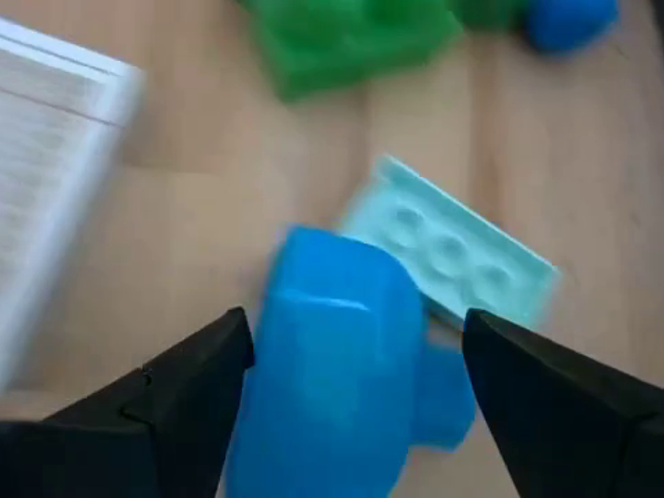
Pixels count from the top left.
distance between the surface at (152,195) and the surface at (542,80) (centimetres):
15
farther from camera (the surface at (542,80) vs the surface at (94,148)):
surface at (542,80)
the surface at (578,139) z-depth (centimetres):
17
the surface at (518,410) range from camera (centimetres):
8
distance camera to the surface at (91,25) (centimetres):
14
